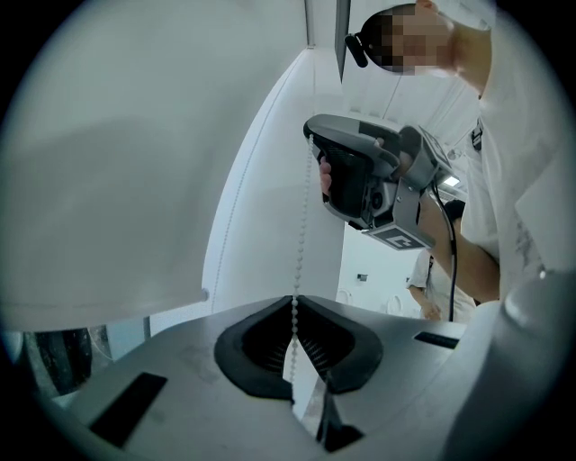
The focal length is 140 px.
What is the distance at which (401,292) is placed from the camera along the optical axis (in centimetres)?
200.3

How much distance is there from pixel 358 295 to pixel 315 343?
8.617ft

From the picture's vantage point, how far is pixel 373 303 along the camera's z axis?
2.03 metres

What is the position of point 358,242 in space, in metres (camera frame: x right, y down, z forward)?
(1.357, 0.235, 2.442)

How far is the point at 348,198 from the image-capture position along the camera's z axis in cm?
13.8

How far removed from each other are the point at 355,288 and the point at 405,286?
3.507ft

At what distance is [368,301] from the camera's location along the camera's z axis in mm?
2064

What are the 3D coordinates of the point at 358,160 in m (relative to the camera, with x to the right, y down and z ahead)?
(0.072, -0.072, 0.122)

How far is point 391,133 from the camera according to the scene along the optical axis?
9.6cm

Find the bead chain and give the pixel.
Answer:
[302, 225]

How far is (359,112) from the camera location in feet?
3.76

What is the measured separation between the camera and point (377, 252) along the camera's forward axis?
233.5cm

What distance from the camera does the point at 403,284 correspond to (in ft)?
6.73
